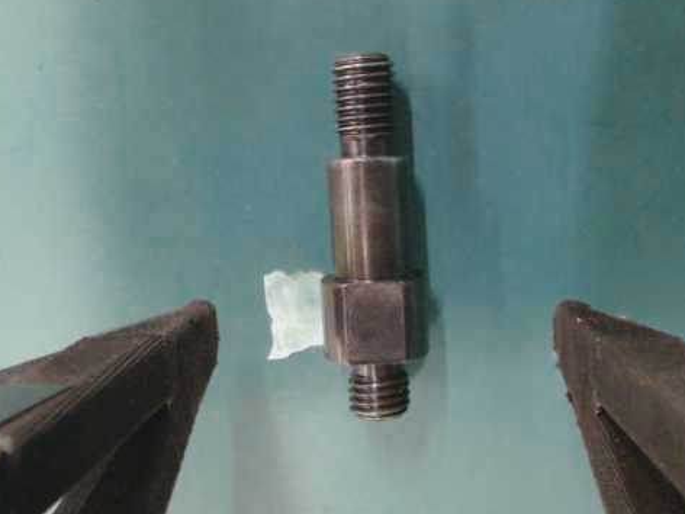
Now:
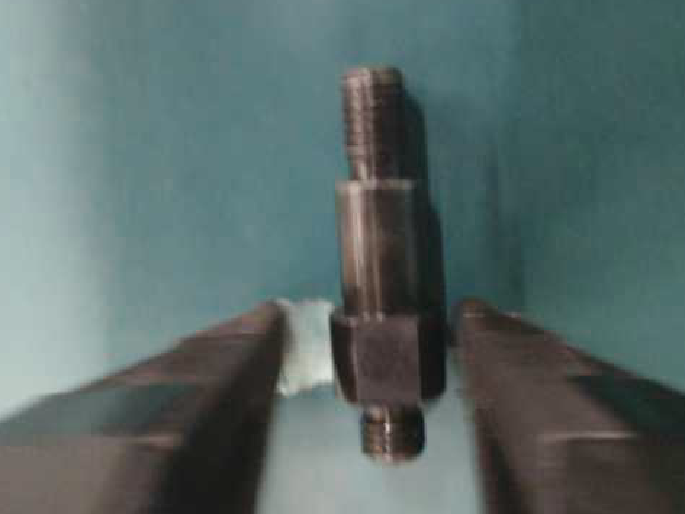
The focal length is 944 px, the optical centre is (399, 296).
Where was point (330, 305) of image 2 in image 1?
[322, 274]
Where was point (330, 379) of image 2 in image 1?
[321, 343]
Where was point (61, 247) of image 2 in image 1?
[76, 215]
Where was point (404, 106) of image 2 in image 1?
[392, 89]
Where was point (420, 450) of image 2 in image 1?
[405, 406]
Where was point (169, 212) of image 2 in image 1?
[176, 184]
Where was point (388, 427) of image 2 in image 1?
[374, 385]
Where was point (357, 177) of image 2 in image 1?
[349, 155]
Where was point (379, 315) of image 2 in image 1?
[367, 280]
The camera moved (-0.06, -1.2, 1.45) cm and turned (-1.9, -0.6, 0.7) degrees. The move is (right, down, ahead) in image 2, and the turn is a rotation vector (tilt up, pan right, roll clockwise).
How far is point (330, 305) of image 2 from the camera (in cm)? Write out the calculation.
In image 1: (322, 274)
Lens distortion: small
Without the rotation = (322, 274) rotated by (1.9, 0.6, -0.7) degrees = (331, 244)
Disparity in y = 244 - 305 = -61 px
Pixels from centre = 244 - 296 = -52 px
Depth = (focal length * move down - pixels from centre * move ahead) / disparity = (944 * (-1.2) - (-52) * 1.45) / (-61) = (-1132.8 - (-75.4)) / (-61) = -1057.4 / (-61) = 17.3 cm
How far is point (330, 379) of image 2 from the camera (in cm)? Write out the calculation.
In image 1: (321, 343)
Lens distortion: small
Without the rotation = (321, 343) rotated by (1.9, 0.6, -0.7) degrees = (331, 313)
Disparity in y = 313 - 379 = -66 px
Pixels from centre = 313 - 296 = 17 px
Depth = (focal length * move down - pixels from centre * move ahead) / disparity = (944 * (-1.2) - 17 * 1.45) / (-66) = (-1132.8 - 24.65) / (-66) = -1157.45 / (-66) = 17.5 cm
